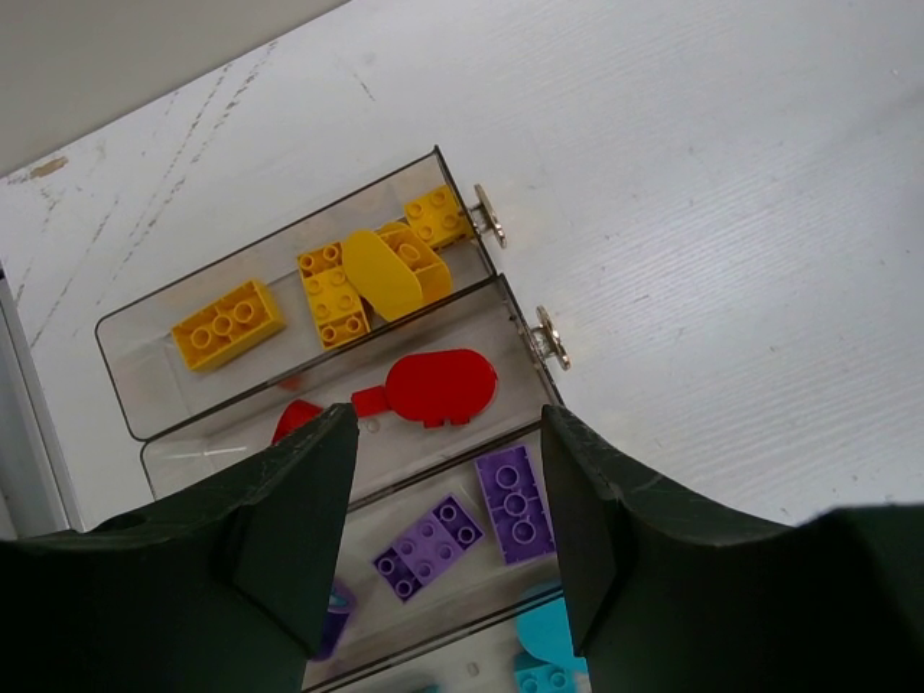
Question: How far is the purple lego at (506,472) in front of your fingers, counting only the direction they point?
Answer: roughly 0.070 meters

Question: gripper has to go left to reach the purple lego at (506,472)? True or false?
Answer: false

